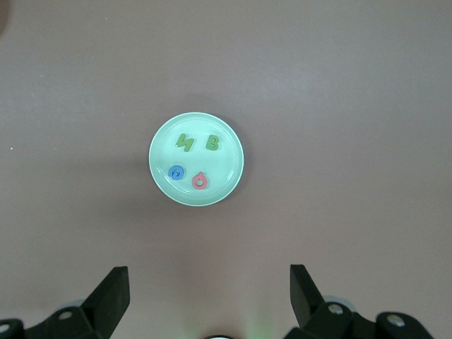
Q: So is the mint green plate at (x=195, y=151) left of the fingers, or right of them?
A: Left.
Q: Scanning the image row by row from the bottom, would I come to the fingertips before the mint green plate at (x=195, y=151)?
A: Yes.
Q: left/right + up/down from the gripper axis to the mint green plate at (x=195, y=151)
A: Left by 5.4 cm, up by 5.1 cm.
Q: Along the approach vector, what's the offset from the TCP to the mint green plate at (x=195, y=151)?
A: 43.3 cm.
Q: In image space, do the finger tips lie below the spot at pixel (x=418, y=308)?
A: No.
